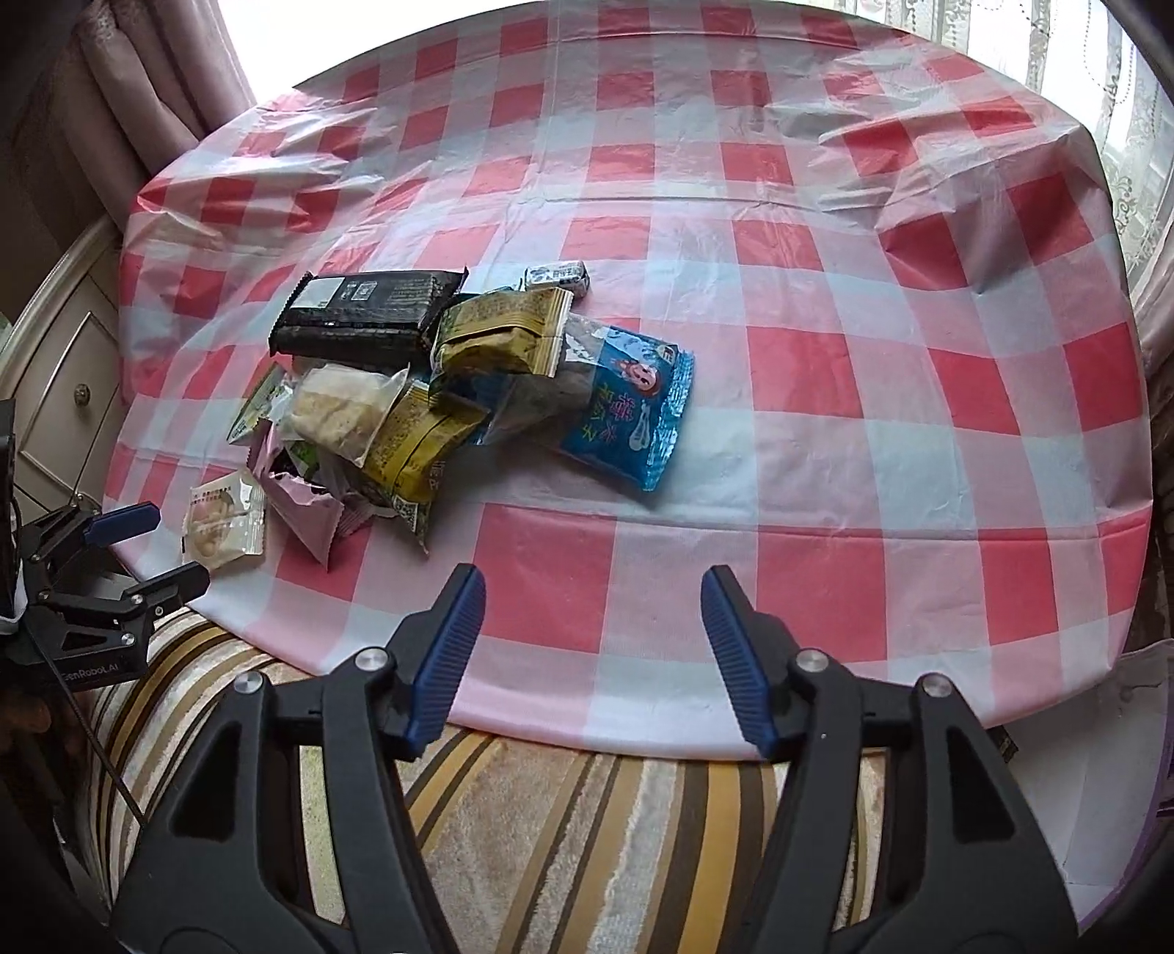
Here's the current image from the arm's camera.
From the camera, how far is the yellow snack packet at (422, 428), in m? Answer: 0.183m
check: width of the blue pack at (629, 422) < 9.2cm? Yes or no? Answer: yes
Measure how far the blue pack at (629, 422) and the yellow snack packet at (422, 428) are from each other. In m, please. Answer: 0.087m
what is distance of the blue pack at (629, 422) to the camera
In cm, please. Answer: 17.7cm
